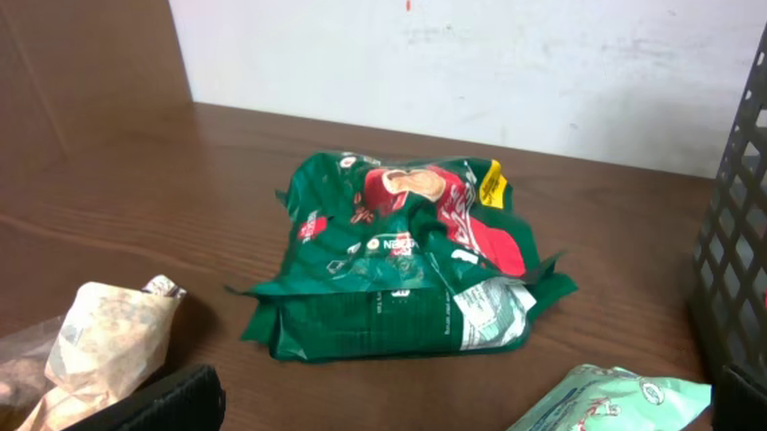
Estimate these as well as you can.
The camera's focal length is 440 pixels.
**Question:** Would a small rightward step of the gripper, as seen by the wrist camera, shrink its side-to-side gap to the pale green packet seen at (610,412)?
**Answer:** Yes

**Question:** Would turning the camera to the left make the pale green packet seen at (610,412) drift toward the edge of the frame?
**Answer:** Yes

